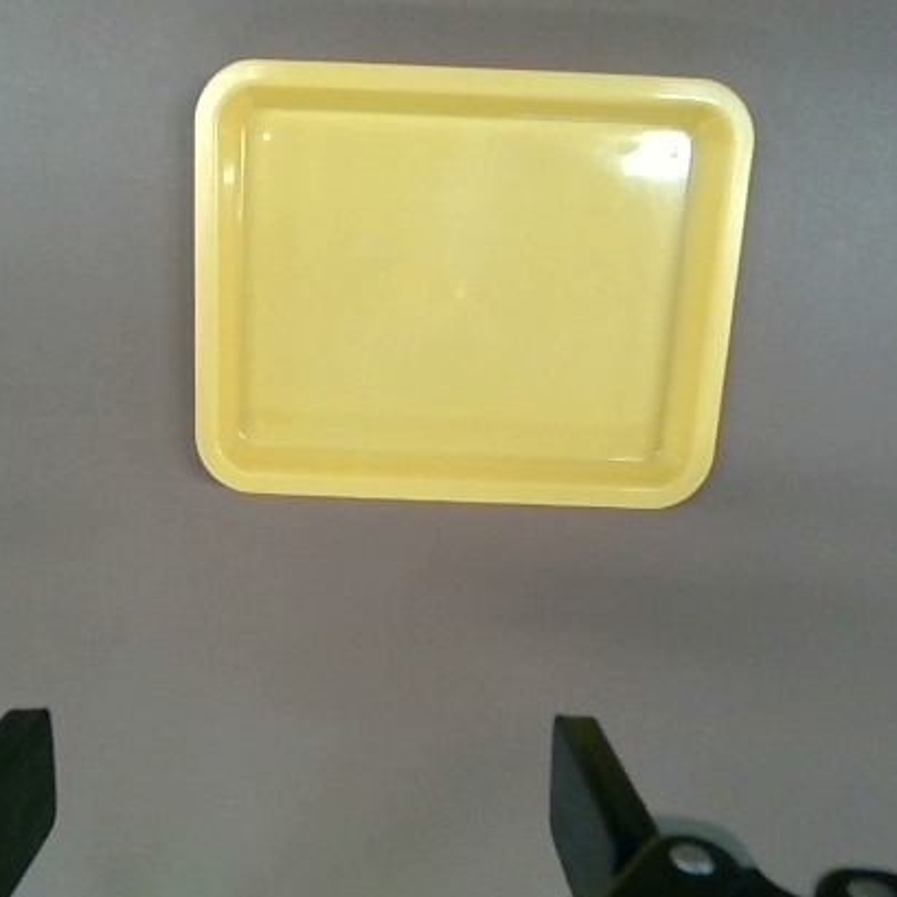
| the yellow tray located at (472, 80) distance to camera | 50 centimeters |
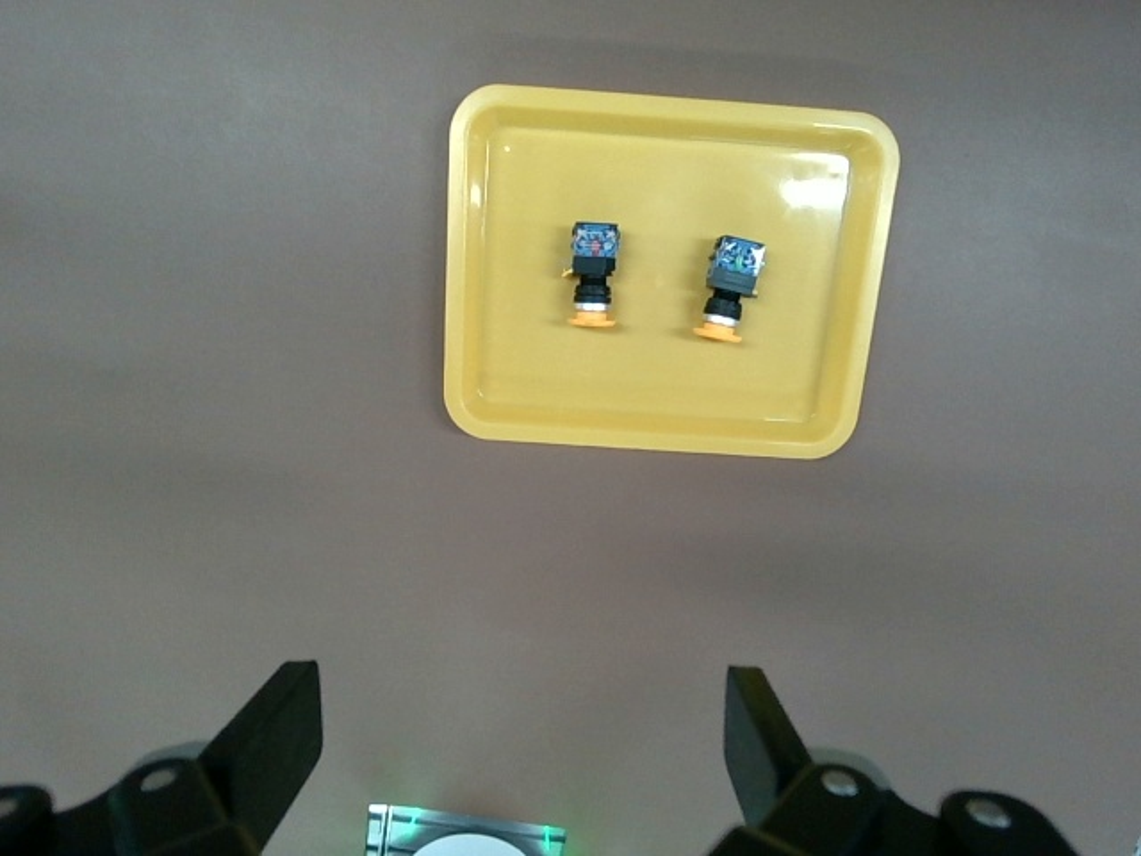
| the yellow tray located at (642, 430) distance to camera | 56 centimeters |
